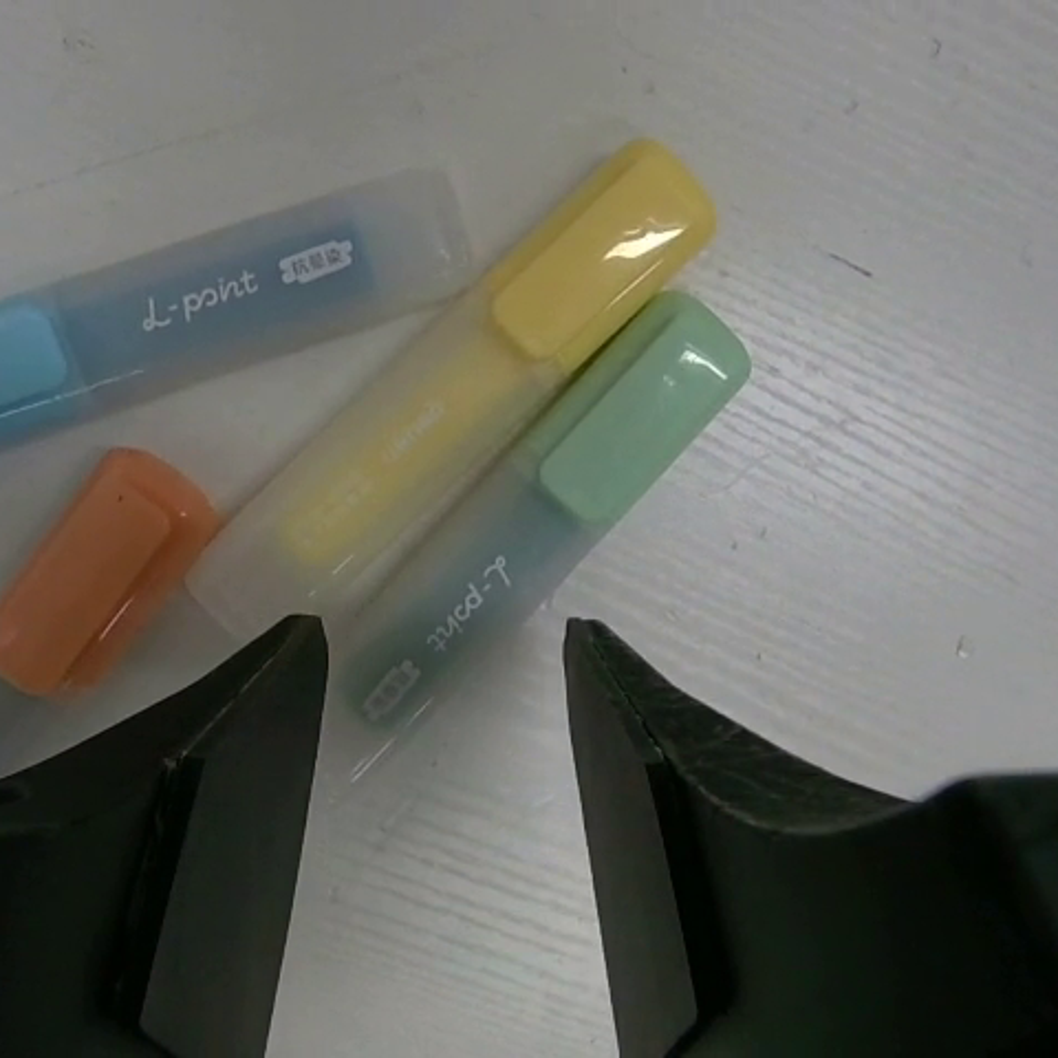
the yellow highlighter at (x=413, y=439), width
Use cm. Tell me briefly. Width-wise, the yellow highlighter at (x=413, y=439) comes in at 2.5 centimetres.
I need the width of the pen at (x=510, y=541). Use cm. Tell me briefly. The breadth of the pen at (x=510, y=541) is about 2.3 centimetres.
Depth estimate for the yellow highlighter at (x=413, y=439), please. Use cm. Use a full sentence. Judging by eye, the yellow highlighter at (x=413, y=439) is 15.6 centimetres from the camera.
